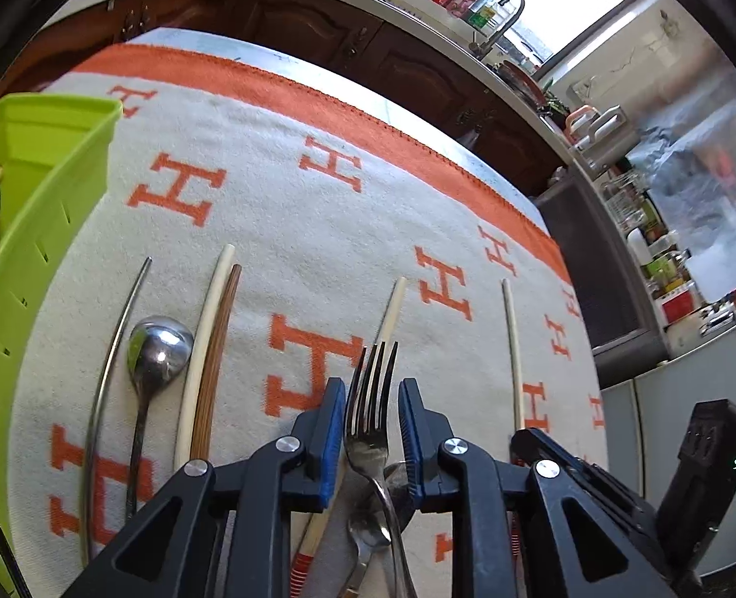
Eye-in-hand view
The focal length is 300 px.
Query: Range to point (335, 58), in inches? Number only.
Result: 23.1
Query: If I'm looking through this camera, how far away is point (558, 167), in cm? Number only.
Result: 82.0
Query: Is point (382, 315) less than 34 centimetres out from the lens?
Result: Yes
